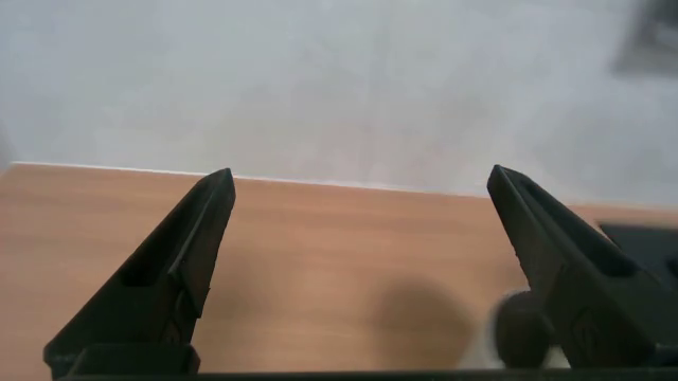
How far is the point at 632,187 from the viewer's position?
0.839m

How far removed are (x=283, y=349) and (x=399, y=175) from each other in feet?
1.589

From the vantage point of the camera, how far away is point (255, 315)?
19.50 inches

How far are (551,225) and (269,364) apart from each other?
0.434 meters

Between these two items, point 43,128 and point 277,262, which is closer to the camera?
point 277,262

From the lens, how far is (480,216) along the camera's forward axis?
0.760m

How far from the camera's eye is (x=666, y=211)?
87.4 centimetres

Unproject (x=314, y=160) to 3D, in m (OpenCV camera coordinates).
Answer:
(-0.058, -0.076, 0.786)

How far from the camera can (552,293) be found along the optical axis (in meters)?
0.089

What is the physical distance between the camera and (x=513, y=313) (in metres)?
0.309

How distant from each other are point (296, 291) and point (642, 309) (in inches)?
19.92

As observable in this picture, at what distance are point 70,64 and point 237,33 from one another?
1.118 feet

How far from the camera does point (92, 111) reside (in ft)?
2.334

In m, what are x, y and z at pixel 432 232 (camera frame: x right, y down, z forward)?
(0.190, 0.079, 0.697)

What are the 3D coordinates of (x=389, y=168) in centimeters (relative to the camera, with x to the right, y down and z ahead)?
(11.6, -5.7, 80.0)

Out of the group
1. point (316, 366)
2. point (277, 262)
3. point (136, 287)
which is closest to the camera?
point (136, 287)

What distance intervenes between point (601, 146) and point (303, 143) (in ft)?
2.201

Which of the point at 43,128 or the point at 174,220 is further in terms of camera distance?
the point at 43,128

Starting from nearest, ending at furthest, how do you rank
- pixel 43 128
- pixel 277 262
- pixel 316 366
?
1. pixel 316 366
2. pixel 277 262
3. pixel 43 128

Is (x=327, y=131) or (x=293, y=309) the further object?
(x=327, y=131)

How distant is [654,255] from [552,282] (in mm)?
894

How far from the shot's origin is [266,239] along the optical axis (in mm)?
623

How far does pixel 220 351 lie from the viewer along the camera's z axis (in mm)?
445
